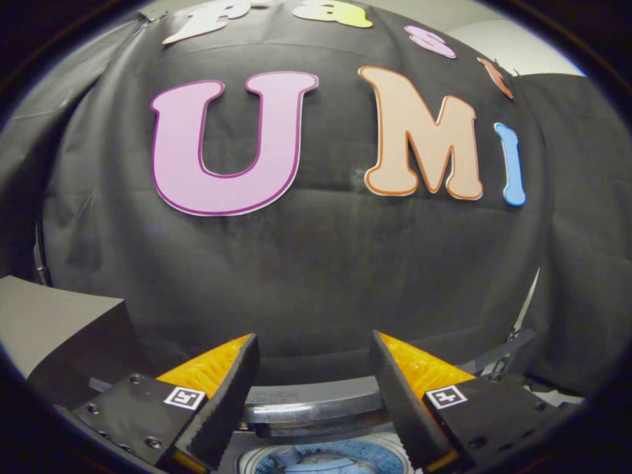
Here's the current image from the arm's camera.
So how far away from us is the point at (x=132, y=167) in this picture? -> 239 mm.
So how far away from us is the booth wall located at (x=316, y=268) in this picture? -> 293 mm.
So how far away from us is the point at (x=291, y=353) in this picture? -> 312 mm.
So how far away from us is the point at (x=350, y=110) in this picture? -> 261 mm.
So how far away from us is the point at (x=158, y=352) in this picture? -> 281 mm.
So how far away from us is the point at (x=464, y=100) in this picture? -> 282 mm.
